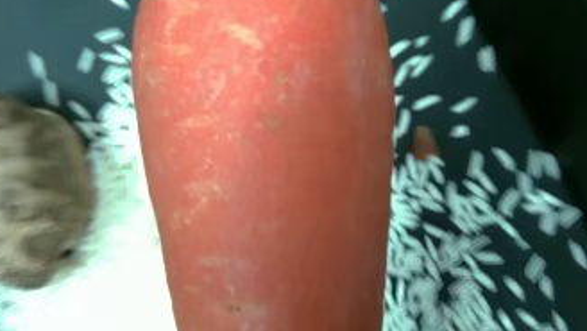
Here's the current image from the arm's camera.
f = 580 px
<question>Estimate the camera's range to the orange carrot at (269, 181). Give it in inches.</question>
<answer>Roughly 2.5 in</answer>
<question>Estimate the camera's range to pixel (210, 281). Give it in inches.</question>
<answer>Roughly 2.7 in</answer>
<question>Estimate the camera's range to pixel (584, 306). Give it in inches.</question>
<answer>Roughly 6.2 in</answer>
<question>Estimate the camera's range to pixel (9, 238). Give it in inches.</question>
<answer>Roughly 5.4 in</answer>
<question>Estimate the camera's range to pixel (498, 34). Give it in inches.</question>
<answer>Roughly 5.8 in</answer>
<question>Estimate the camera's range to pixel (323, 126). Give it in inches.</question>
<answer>Roughly 2.5 in</answer>
